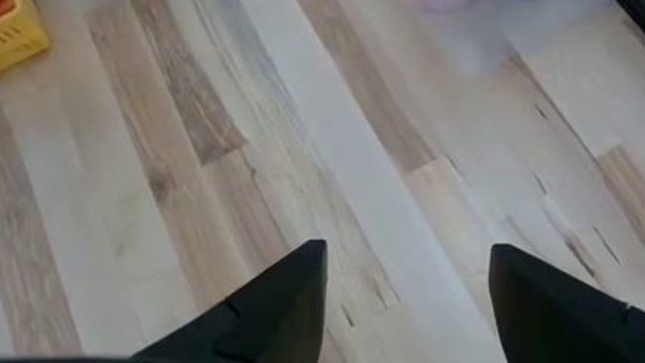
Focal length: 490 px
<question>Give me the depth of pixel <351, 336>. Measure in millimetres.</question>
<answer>340</answer>
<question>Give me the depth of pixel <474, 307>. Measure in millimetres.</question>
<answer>332</answer>
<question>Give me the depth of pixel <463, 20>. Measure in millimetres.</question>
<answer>399</answer>
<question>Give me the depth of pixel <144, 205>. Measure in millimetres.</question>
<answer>395</answer>
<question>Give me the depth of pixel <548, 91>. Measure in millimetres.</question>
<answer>368</answer>
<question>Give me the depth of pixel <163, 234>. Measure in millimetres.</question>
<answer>386</answer>
